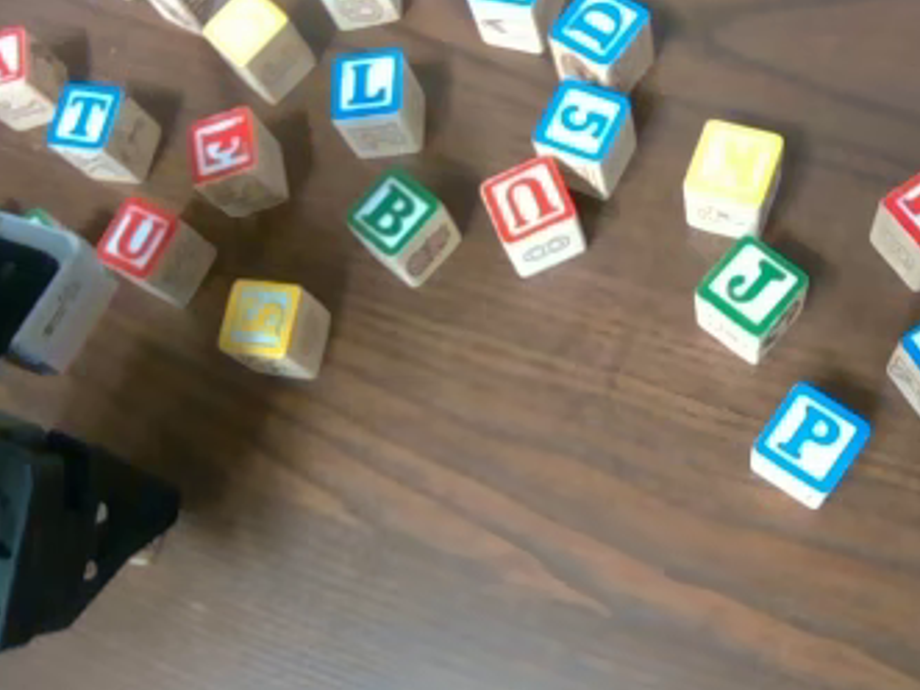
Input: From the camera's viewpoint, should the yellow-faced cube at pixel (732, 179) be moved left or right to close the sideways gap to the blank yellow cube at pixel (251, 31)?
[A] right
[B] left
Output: [B]
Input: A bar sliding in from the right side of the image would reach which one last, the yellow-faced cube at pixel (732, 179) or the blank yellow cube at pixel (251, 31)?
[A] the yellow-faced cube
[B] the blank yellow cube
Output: [B]
